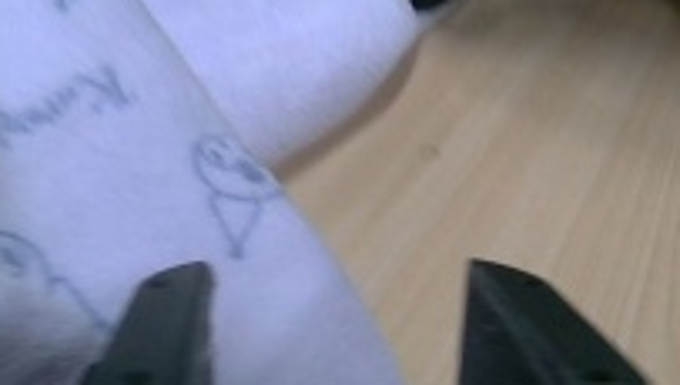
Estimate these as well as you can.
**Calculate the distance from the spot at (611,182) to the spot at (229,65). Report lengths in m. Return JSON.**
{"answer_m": 0.119}

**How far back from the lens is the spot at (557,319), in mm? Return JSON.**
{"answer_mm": 86}

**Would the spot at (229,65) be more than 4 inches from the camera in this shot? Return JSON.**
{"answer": true}

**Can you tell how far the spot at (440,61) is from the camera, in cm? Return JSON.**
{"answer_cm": 24.5}

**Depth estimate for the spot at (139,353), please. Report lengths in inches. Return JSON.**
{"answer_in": 3.0}

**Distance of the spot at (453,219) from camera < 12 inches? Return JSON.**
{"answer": true}

